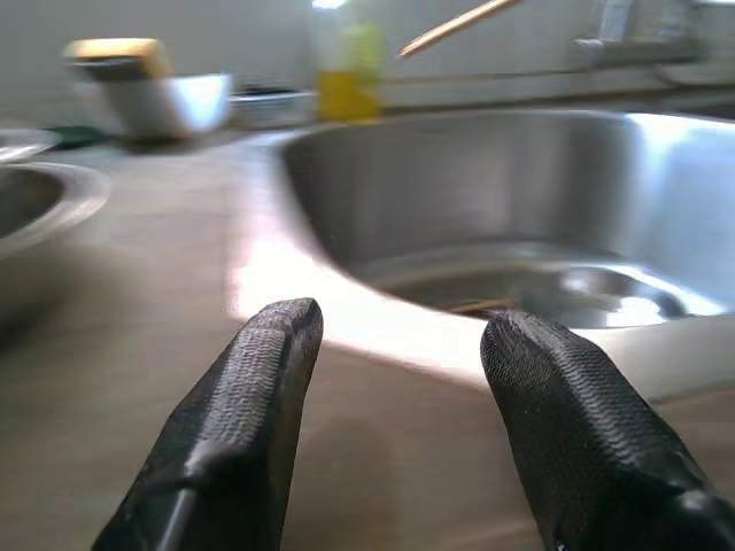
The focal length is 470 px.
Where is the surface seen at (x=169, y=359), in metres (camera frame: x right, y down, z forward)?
(-0.057, 0.025, 0.130)

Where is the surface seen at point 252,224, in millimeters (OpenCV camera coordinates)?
(-60, -23, 232)

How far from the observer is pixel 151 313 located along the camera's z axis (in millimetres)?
154

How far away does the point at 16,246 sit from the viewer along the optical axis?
5.32 inches

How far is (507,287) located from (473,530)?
20.67 inches

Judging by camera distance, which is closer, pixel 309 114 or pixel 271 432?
pixel 271 432

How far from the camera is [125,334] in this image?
143 mm

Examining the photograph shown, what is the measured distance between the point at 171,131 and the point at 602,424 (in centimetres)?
47.3

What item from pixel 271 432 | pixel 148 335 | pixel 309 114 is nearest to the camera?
pixel 271 432

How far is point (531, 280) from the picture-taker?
1.932 ft

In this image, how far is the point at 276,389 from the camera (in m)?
0.070

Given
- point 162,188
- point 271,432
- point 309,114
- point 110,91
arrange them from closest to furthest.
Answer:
point 271,432, point 162,188, point 110,91, point 309,114

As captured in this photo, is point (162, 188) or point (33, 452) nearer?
point (33, 452)

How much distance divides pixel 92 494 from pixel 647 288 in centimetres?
57.4

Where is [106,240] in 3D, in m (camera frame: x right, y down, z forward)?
(-0.126, -0.014, 0.220)

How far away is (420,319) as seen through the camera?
14.0 centimetres

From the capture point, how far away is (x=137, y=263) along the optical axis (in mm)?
193

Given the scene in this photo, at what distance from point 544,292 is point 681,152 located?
0.205 metres

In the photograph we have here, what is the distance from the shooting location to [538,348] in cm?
8.2

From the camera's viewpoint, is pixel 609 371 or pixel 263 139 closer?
pixel 609 371

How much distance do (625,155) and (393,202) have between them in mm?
278

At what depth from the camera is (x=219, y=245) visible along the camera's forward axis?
208 mm

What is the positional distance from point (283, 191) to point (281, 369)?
226mm
